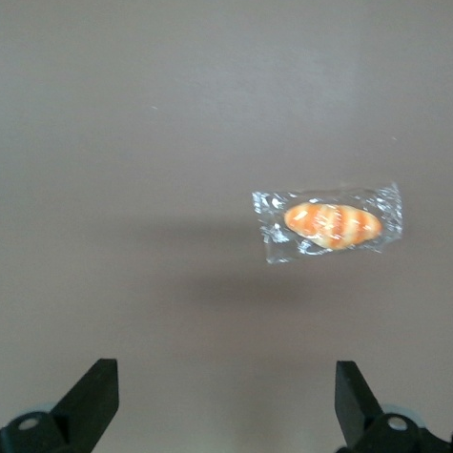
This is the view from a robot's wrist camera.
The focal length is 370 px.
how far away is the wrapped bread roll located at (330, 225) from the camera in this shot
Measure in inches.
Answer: 19.6 in from the camera.
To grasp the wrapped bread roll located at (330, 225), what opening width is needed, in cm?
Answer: Somewhere near 6.2 cm.
